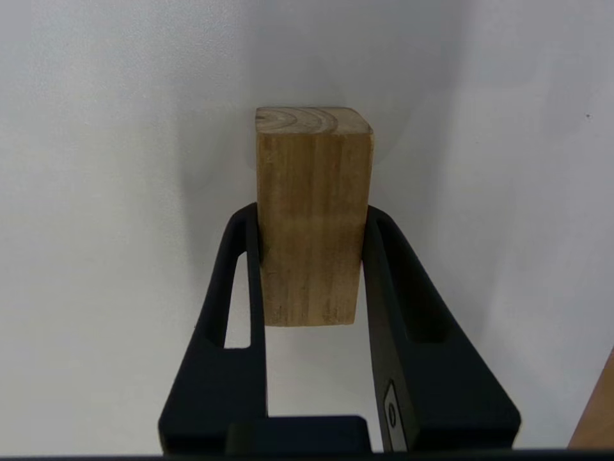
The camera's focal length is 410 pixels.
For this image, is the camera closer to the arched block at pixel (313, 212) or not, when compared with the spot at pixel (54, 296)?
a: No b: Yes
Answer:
b
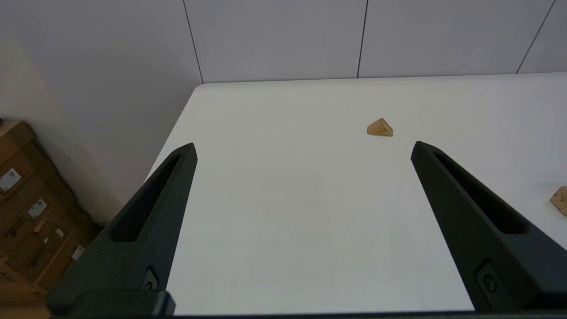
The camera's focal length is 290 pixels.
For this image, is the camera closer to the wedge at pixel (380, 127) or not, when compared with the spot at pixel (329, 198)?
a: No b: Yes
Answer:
a
